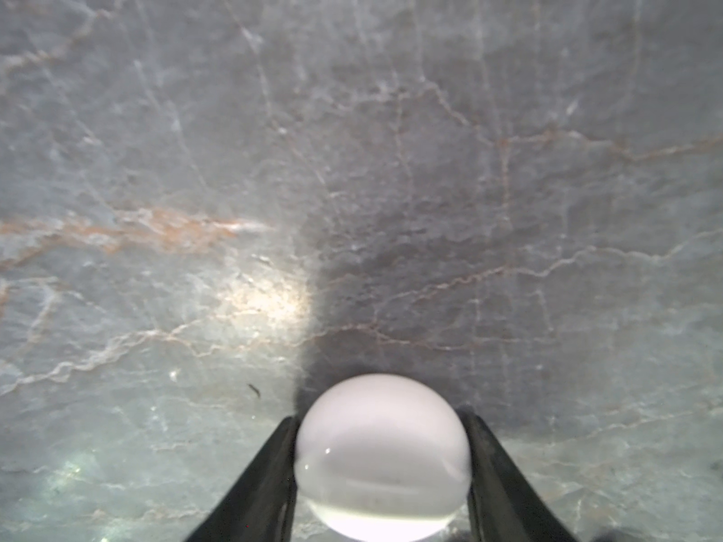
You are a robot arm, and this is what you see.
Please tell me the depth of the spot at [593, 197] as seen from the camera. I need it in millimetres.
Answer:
65
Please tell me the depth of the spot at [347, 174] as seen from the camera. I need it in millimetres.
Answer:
69
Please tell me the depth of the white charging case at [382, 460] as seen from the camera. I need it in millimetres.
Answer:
78
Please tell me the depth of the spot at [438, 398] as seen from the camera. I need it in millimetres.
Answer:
85
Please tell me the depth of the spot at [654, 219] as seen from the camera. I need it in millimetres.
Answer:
65
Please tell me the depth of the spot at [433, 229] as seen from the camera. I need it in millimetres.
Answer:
72
